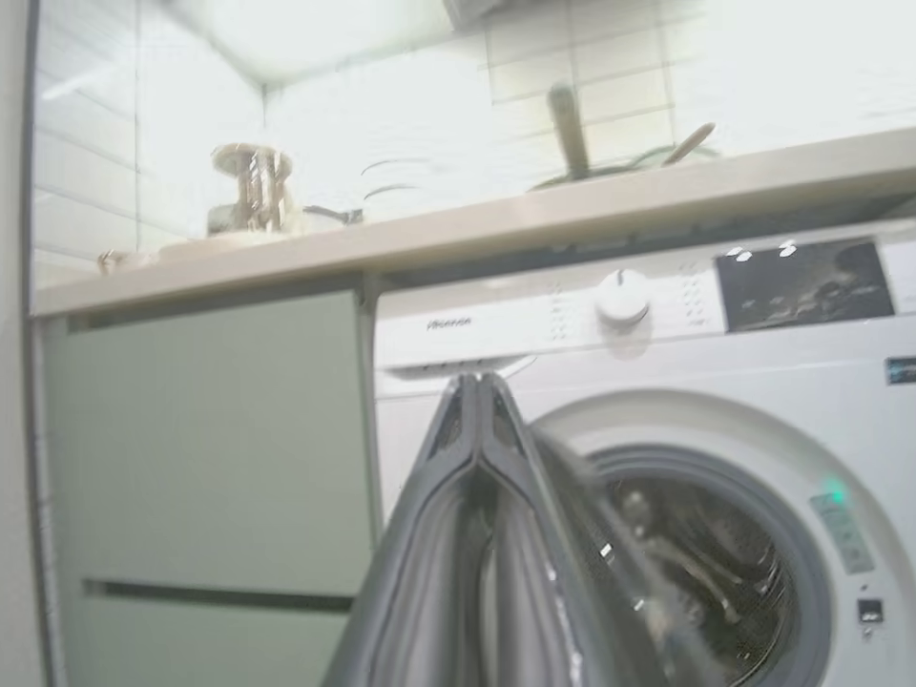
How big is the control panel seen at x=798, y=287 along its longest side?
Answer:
14.1 centimetres
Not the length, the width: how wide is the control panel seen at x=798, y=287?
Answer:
7.5 centimetres
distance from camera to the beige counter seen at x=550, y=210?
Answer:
47.1 centimetres
